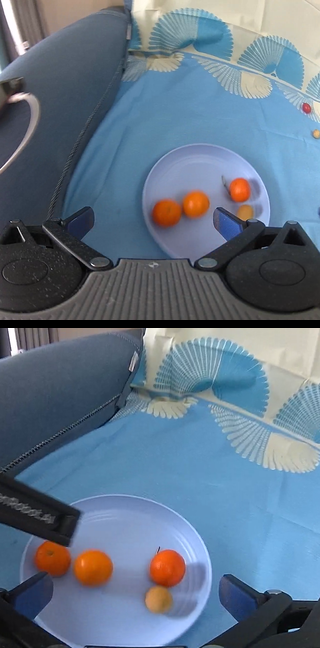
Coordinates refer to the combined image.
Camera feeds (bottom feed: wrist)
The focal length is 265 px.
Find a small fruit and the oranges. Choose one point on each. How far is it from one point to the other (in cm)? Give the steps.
Small fruit: at (159, 599), depth ≈ 23.4 cm
Oranges: at (92, 567), depth ≈ 24.7 cm
Gap in the image plane ≈ 6.8 cm
Depth gap = 24.7 - 23.4 = 1.3 cm
Distance = sqrt(gap in the image plane^2 + depth gap^2) = sqrt(6.8^2 + 1.3^2) = 6.9 cm
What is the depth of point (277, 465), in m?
0.421
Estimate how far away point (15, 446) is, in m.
0.345
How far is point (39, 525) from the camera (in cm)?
12.0
